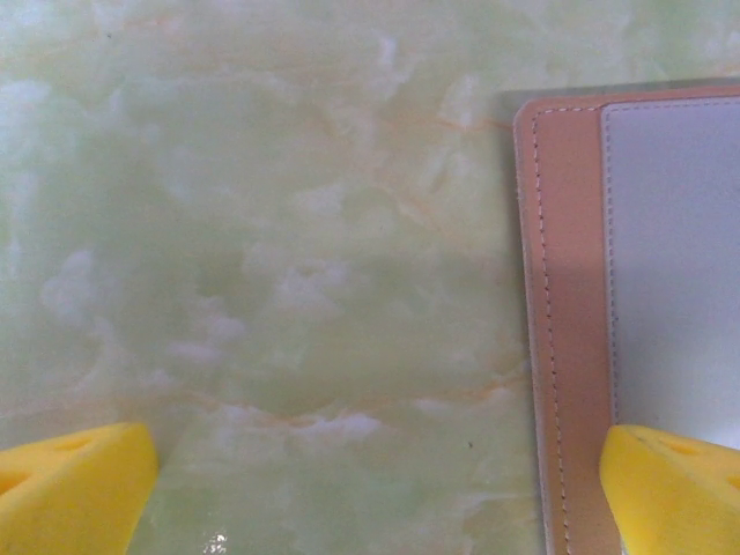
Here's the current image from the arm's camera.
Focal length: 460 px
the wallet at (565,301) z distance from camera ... 0.095 meters.
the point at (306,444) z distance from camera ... 0.097 meters.
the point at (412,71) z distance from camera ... 0.100 meters.
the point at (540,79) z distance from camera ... 0.102 meters.
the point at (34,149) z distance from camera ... 0.096 meters.
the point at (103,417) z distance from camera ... 0.095 meters.
